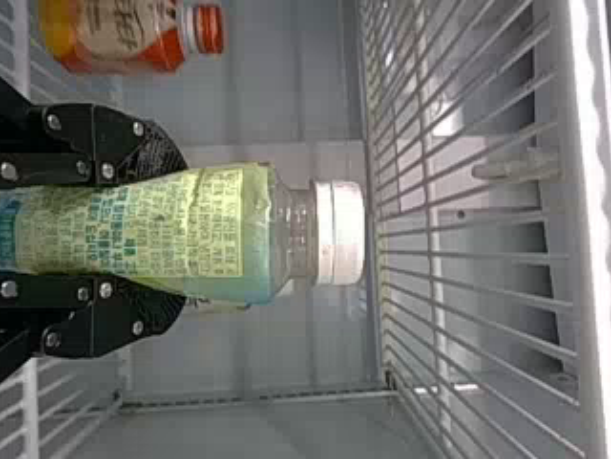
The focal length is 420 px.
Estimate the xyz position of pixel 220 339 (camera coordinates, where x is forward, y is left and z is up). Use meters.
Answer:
(0.474, 0.096, -0.125)

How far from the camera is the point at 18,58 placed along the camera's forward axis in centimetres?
28.4

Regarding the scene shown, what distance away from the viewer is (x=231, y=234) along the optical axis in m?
0.136

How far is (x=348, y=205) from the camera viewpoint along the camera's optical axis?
148 millimetres

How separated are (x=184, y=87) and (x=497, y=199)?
383 millimetres

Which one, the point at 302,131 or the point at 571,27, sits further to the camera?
the point at 302,131

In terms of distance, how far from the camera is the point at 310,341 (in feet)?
1.559

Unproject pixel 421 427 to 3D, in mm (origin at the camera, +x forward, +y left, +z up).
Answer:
(344, -97, -166)

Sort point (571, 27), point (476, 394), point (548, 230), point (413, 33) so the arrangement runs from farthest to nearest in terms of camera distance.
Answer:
1. point (548, 230)
2. point (476, 394)
3. point (413, 33)
4. point (571, 27)

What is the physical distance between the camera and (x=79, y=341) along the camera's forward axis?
0.125 meters

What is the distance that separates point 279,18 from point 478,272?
37.5cm

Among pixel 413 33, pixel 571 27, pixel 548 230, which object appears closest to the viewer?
pixel 571 27

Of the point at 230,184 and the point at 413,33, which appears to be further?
the point at 413,33

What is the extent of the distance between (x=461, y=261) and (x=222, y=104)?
1.084 feet

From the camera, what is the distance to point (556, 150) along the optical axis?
42.4cm

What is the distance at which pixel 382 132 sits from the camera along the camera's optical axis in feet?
1.346

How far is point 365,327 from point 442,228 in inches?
9.44

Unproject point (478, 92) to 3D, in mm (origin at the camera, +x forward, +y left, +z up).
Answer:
(479, -204, 161)

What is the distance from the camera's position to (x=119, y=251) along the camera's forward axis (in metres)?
0.139

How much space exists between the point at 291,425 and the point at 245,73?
374 millimetres

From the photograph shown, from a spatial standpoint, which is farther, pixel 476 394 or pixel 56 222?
pixel 476 394

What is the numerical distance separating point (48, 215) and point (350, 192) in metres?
0.105

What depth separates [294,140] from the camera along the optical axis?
18.82 inches
